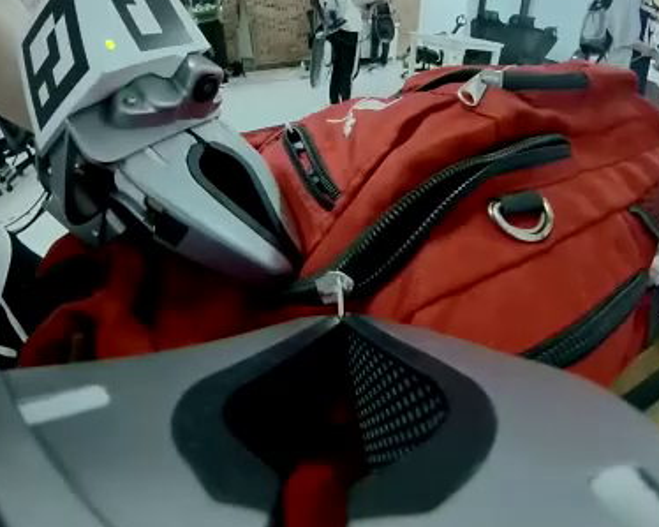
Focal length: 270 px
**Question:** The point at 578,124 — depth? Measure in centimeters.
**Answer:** 11.2 cm

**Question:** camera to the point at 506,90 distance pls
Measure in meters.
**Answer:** 0.121 m

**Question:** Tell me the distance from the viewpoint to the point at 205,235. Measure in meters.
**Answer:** 0.117 m

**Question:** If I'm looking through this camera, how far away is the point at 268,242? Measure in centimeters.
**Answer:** 14.0 cm

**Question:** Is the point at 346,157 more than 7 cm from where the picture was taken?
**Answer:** Yes

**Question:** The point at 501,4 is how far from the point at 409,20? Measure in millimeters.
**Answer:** 1857 mm

